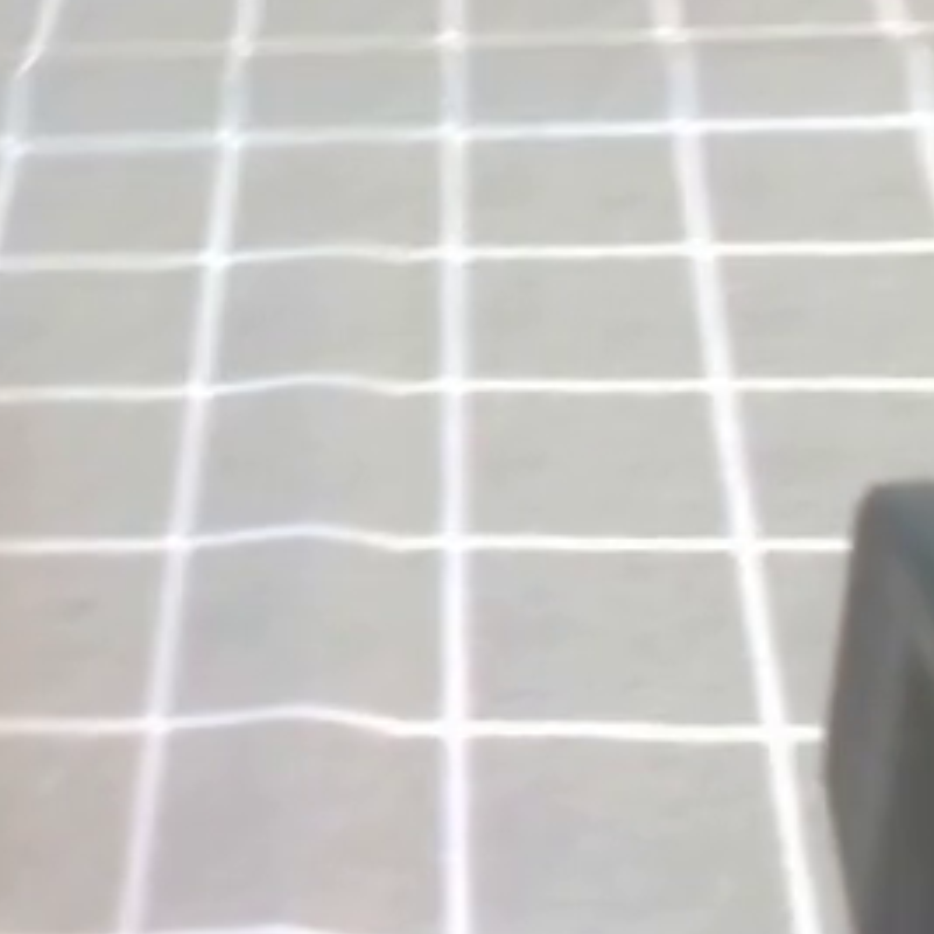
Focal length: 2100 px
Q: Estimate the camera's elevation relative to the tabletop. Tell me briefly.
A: The camera is at 27.2 centimetres.
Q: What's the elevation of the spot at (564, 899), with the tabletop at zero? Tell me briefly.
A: Its height is 0.0 centimetres.
